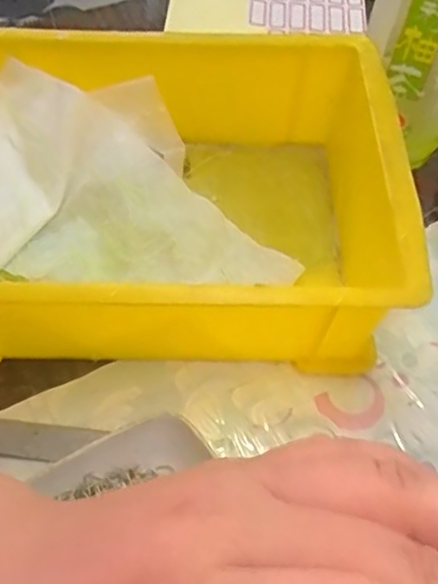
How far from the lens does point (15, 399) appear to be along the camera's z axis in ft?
0.990

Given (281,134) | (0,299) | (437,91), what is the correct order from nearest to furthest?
(0,299)
(437,91)
(281,134)

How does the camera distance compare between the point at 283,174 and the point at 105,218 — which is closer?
the point at 105,218

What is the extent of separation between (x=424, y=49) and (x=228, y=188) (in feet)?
0.413

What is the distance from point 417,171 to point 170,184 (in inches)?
6.39

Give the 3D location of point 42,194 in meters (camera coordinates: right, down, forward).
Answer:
(-0.101, -0.055, 0.353)

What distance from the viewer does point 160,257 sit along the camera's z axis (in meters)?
0.334

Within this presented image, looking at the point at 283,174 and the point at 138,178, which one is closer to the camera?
the point at 138,178

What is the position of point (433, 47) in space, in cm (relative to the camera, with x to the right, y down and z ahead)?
(10.9, -12.4, 33.5)

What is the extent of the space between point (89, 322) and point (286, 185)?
0.164 metres

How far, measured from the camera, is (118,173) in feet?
1.140

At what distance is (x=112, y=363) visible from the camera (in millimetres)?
315

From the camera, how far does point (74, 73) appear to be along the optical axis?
35.5 cm

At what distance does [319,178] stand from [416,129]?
5.9cm

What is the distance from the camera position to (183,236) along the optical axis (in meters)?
0.343

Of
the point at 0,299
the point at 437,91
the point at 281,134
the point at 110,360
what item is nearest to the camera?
the point at 0,299

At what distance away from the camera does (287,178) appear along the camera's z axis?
38.5 cm

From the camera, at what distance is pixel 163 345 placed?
31.3 cm

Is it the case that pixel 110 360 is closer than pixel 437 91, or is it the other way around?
pixel 110 360

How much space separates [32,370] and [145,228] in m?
0.097

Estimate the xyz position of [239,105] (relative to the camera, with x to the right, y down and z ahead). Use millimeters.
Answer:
(11, -110, 379)

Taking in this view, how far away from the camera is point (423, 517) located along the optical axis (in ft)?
0.404

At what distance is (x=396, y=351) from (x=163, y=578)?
246 millimetres
